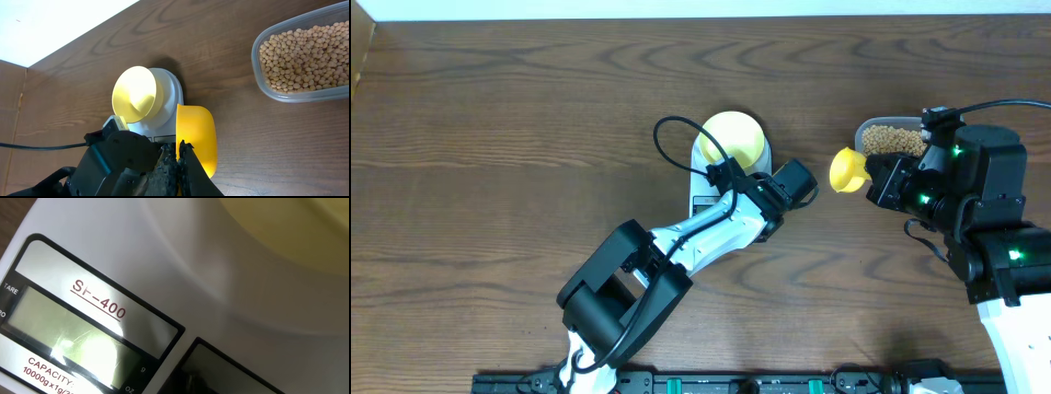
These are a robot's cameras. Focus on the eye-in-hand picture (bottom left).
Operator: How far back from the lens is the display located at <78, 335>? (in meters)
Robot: Looks like 0.090 meters.
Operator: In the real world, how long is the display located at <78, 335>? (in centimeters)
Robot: Roughly 5.1 centimeters.
